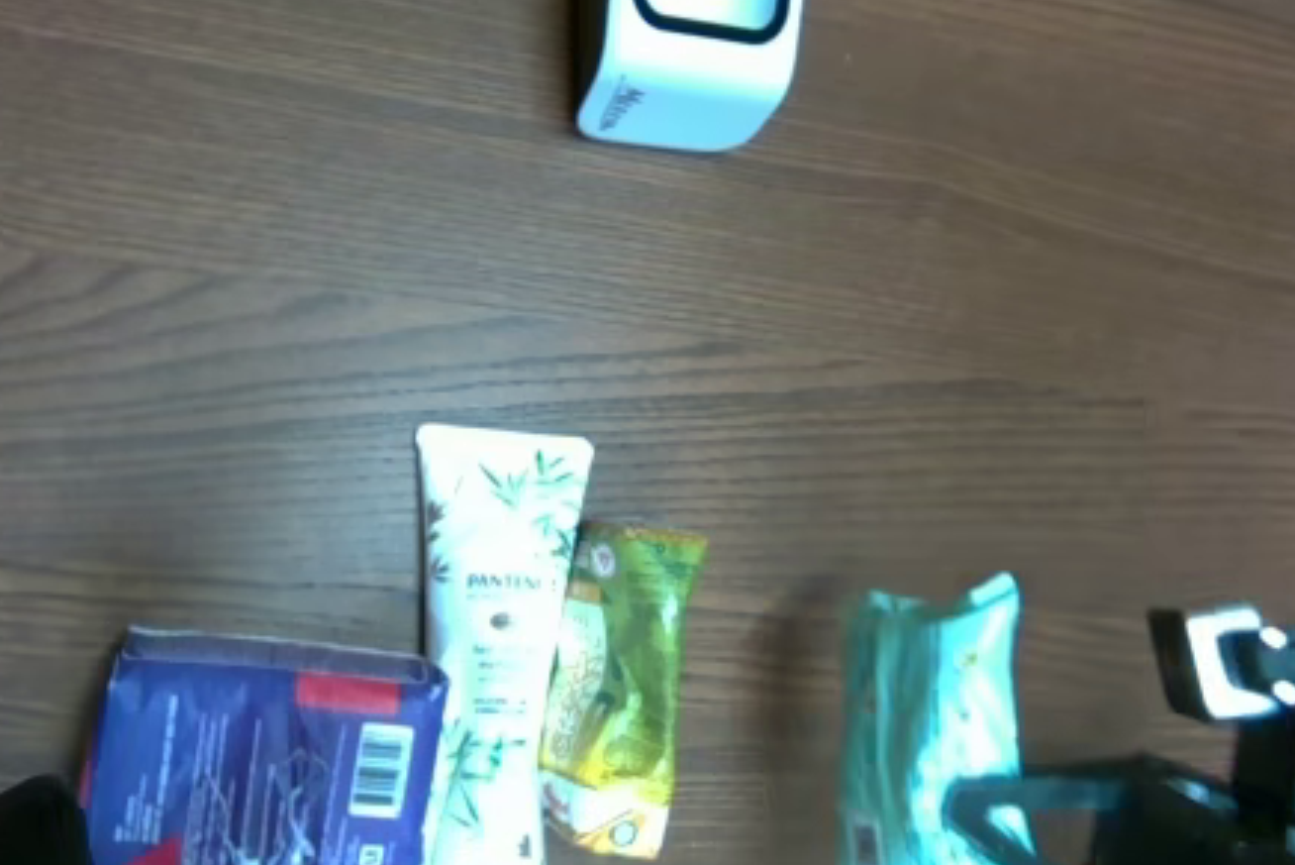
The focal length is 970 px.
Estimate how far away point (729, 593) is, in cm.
45.9
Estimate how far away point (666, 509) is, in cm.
45.2
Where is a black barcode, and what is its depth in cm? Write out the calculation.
Pixel: (384, 750)
Endpoints: (373, 816), (389, 725)
Size in pixels = sqrt((389 - 373)**2 + (816 - 725)**2) = 92 px
Actual size ~ 3.3 cm
Distance from the camera = focal length * actual size / size in pixels = 970 * 3.3 / 92 = 34.8 cm
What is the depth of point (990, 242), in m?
0.522
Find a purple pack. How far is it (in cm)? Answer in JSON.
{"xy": [259, 768], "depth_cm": 33.5}
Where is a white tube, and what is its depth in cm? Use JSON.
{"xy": [503, 477], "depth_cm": 41.2}
